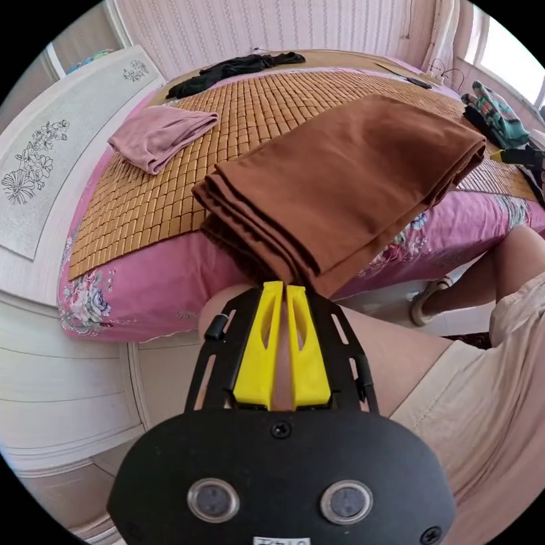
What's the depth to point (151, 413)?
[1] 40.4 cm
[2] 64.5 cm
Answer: 2
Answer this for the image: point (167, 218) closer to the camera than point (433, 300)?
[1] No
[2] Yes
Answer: 2
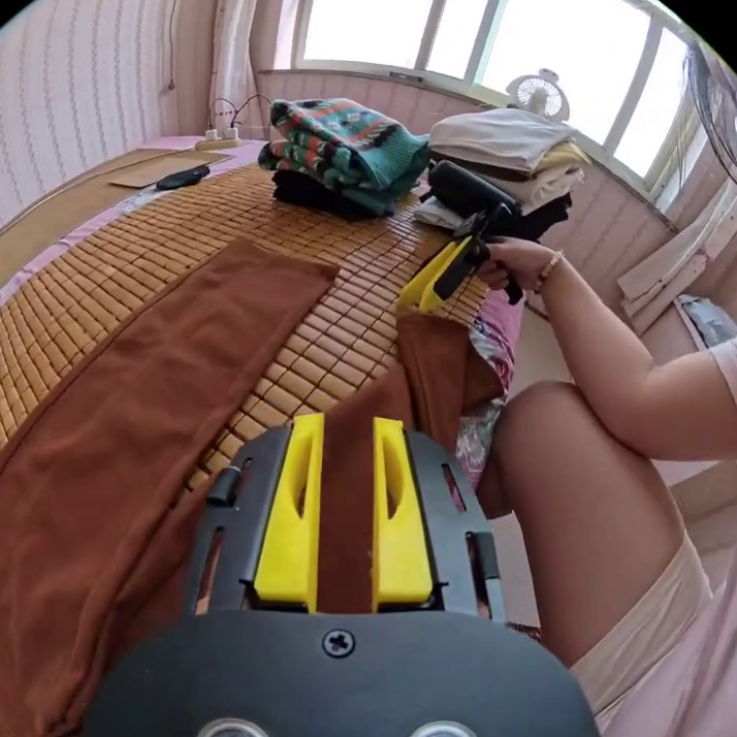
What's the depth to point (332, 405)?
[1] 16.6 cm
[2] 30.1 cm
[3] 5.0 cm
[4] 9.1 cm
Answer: 2
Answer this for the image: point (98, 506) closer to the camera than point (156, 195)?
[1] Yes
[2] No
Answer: 1
